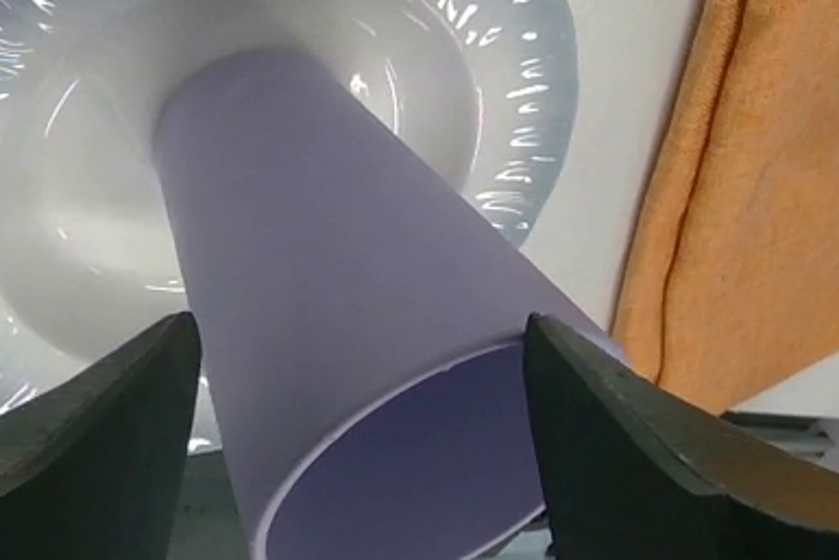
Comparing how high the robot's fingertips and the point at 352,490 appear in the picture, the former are higher.
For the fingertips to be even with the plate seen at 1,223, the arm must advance 6.9 centimeters.
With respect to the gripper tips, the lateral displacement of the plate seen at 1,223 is 9.4 centimeters to the left.
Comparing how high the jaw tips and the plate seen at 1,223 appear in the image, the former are lower.
